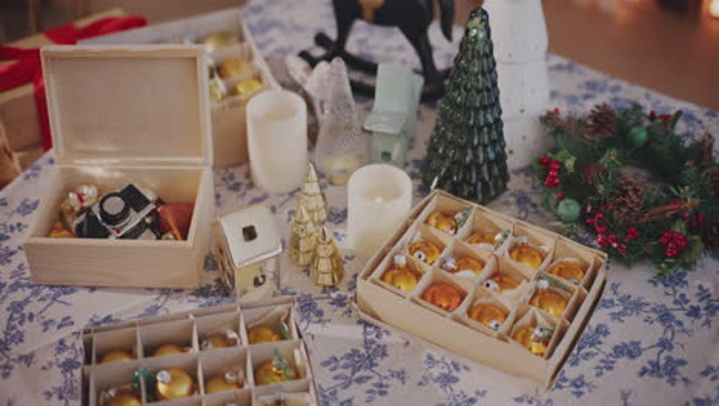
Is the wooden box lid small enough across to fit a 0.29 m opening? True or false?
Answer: true
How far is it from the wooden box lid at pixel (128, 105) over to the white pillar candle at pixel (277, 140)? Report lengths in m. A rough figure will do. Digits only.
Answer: 0.2
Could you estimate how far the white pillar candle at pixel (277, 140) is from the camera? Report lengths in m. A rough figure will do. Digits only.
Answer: 1.4
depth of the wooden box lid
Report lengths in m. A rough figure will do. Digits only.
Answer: 1.4
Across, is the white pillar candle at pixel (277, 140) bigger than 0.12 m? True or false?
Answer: false
